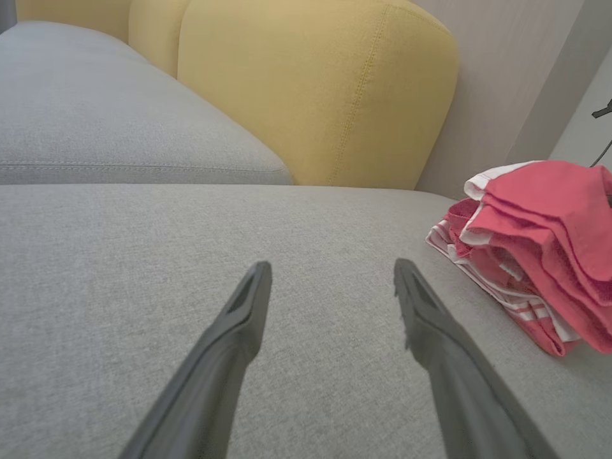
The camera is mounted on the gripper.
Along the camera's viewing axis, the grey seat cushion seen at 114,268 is 8 inches out.
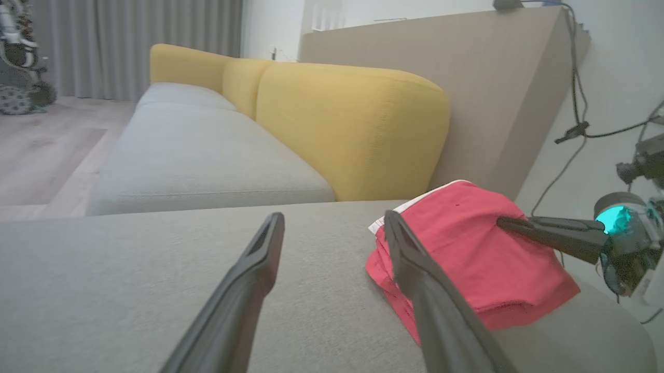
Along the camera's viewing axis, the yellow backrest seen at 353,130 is 30 inches out.
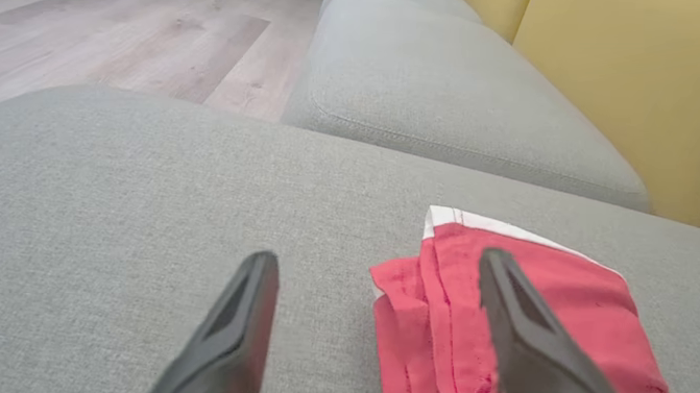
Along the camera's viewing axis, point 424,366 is 9 inches out.
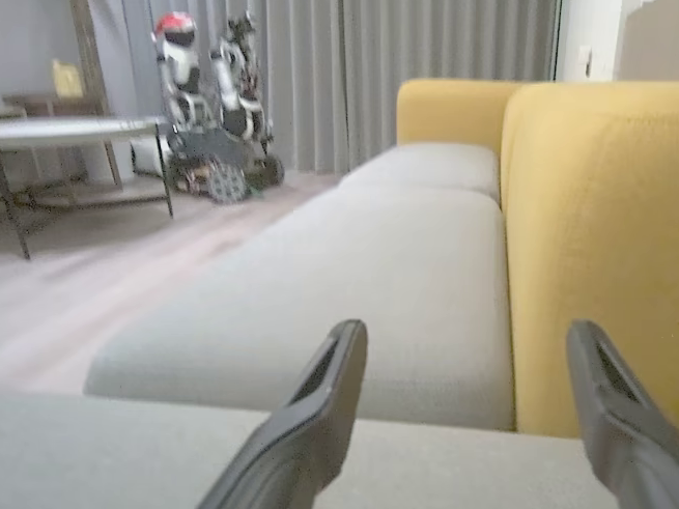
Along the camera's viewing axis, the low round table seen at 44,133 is 86 inches out.
